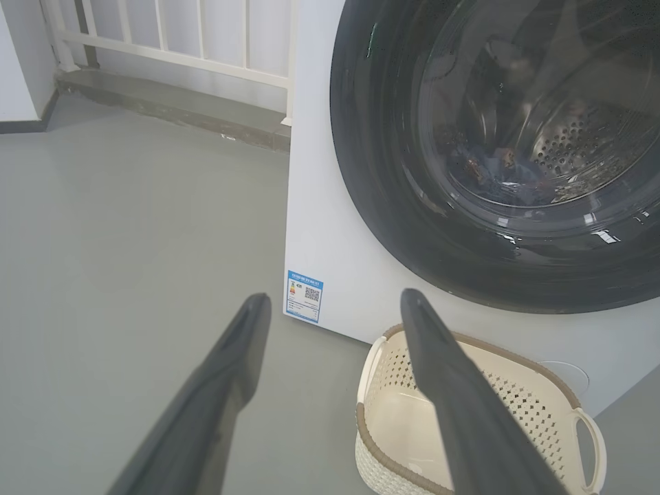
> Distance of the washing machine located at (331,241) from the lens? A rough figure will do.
Estimated at 21in.
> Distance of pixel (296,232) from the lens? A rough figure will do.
Estimated at 21in.
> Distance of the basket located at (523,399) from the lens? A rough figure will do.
Estimated at 19in.
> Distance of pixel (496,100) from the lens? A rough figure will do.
Estimated at 15in.
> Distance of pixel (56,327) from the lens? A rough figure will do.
Estimated at 24in.
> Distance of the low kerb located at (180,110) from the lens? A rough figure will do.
Estimated at 55in.
